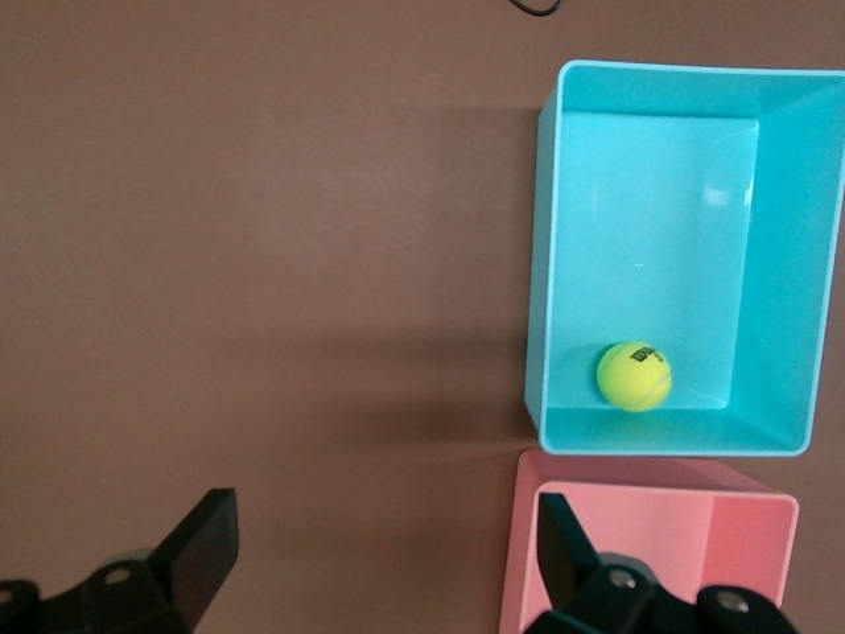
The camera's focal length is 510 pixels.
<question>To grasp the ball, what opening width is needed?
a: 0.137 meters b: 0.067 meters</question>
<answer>b: 0.067 meters</answer>
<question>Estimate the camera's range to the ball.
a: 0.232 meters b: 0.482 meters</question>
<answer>b: 0.482 meters</answer>
